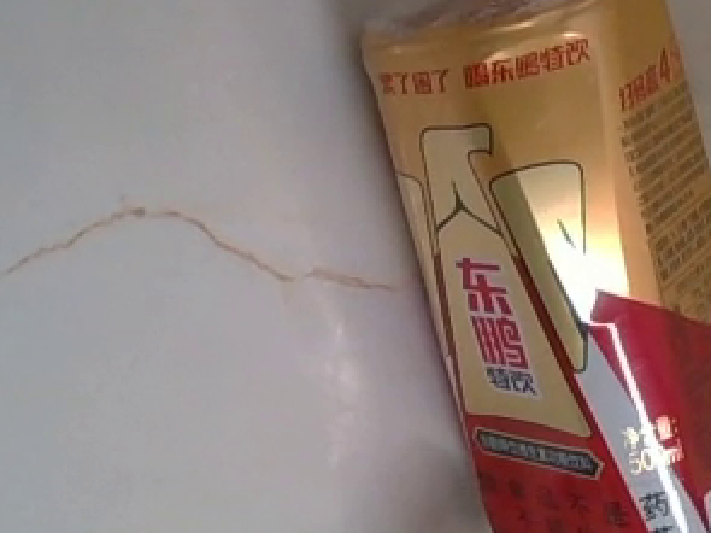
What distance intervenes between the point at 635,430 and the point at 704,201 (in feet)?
0.168

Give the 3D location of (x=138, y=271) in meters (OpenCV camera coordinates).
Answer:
(-0.041, 0.001, 0.185)

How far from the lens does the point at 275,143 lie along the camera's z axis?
20.2cm

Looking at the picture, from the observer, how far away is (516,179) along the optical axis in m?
0.180

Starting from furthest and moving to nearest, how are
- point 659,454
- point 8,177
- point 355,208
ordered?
point 355,208 → point 659,454 → point 8,177

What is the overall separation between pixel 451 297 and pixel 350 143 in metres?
0.042

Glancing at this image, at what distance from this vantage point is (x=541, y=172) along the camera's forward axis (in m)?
0.179

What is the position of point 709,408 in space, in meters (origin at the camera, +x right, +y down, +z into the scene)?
(0.078, 0.031, 0.202)

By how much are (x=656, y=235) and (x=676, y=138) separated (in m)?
0.021

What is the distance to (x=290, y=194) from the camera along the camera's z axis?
0.206 metres

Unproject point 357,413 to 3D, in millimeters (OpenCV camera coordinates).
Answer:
(1, 34, 222)

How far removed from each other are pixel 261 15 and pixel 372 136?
0.126 ft

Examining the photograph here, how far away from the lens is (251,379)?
7.97 inches

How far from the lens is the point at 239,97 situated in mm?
196

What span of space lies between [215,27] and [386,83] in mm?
36

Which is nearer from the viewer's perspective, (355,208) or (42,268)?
(42,268)

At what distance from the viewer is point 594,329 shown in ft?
0.614

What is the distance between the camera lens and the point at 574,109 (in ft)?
0.575

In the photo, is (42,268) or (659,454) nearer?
(42,268)

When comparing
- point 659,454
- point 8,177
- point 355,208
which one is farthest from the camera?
point 355,208

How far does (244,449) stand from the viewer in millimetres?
202

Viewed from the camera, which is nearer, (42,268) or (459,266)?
(42,268)
